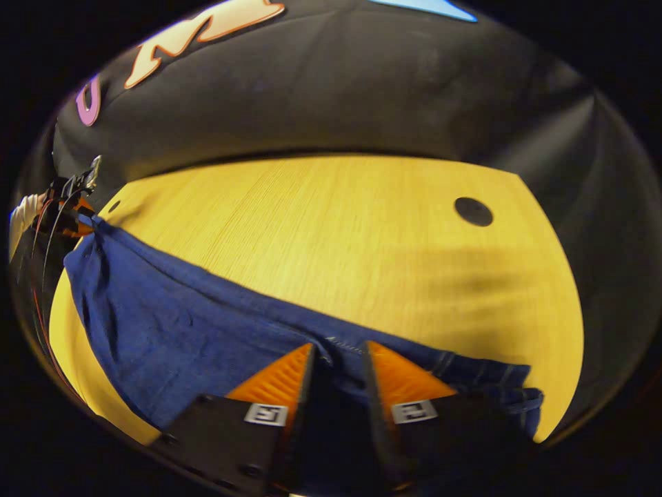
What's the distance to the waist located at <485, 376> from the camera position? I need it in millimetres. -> 113
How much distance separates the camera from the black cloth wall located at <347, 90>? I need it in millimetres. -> 239
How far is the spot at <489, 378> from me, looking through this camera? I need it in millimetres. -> 111
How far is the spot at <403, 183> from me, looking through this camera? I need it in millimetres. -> 293
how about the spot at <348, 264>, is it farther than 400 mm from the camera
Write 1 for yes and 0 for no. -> 0
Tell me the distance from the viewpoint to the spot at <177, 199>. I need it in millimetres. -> 343
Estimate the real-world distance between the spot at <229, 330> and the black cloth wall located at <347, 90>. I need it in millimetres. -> 362
